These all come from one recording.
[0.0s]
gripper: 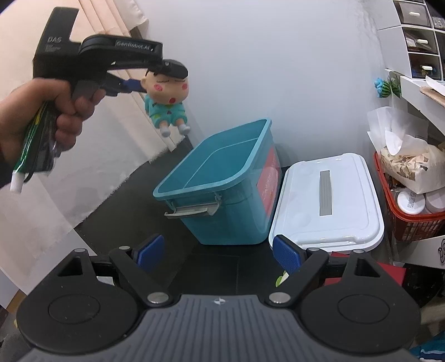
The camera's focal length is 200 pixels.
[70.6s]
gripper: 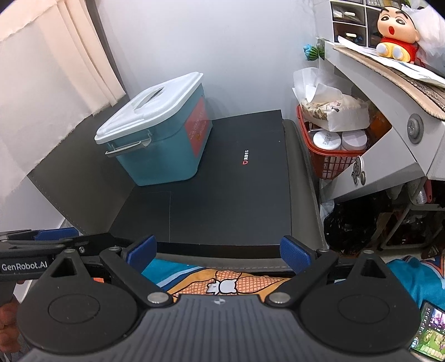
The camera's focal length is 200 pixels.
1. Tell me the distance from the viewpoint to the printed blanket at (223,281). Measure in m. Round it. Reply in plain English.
It's roughly 0.26 m from the lens.
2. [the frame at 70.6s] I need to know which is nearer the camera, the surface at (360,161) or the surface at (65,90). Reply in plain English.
That's the surface at (360,161).
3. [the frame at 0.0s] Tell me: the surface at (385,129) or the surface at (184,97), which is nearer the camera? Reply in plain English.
The surface at (184,97), by the look of it.
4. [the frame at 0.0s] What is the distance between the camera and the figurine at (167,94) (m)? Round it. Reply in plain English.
0.24 m.
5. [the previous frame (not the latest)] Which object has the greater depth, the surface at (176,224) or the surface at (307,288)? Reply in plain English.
The surface at (176,224) lies farther out.
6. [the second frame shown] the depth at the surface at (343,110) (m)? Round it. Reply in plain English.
I'd say 0.27 m.
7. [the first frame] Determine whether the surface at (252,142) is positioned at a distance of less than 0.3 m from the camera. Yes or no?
No
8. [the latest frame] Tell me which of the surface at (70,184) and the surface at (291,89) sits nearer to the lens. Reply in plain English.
The closer one is the surface at (70,184).
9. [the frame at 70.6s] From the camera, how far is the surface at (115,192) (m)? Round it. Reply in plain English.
I'd estimate 0.46 m.
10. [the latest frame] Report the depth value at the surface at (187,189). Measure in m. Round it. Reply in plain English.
That's 0.40 m.
